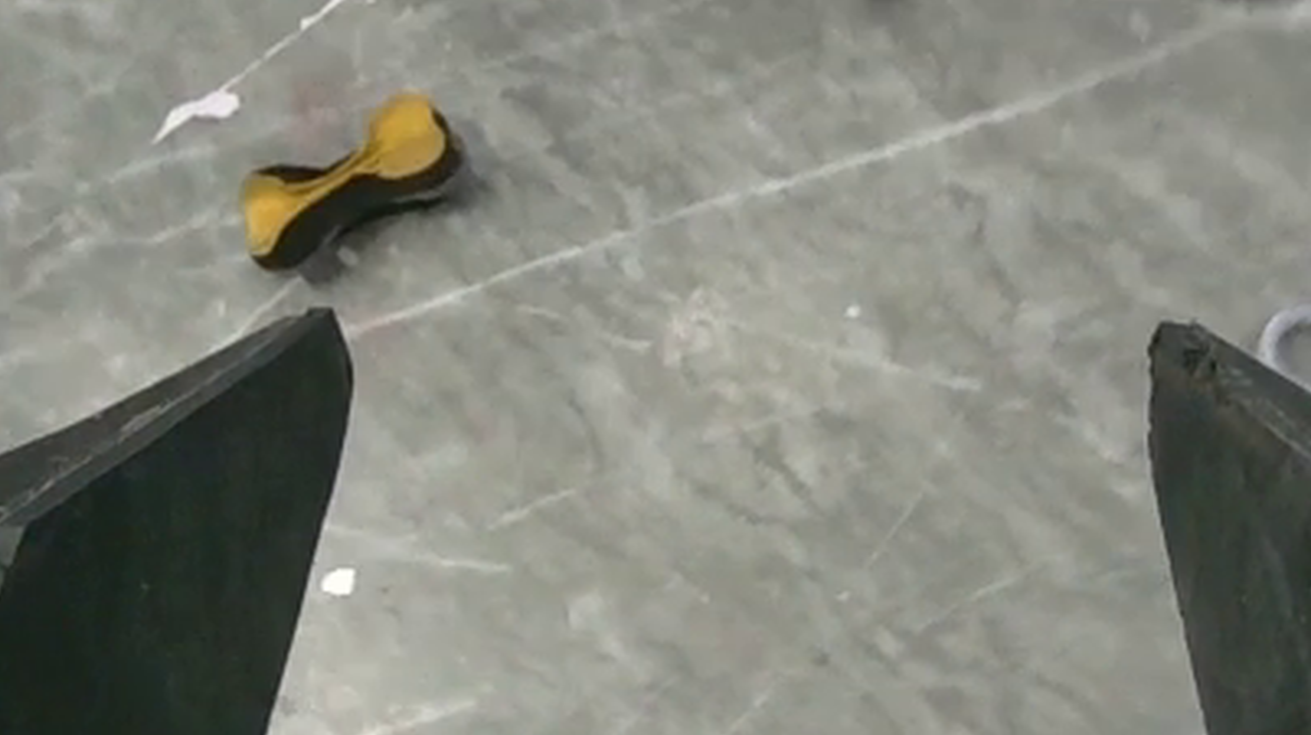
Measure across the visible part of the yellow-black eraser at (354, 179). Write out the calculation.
Physical size: about 7.3 cm
Opposite edges: (247, 233), (452, 130)
Size in the image = sqrt((452 - 247)^2 + (233 - 130)^2) = 229 px
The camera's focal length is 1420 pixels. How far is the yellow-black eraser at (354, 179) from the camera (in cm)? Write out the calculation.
Depth = focal length * physical size / size in the image = 1420 * 7.3 / 229 = 45.3 cm
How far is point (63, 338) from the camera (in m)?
0.481
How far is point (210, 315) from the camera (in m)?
0.478
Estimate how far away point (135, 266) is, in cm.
48.7
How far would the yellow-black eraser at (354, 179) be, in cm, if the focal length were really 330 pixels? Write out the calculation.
Depth = focal length * physical size / size in the image = 330 * 7.3 / 229 = 10.5 cm
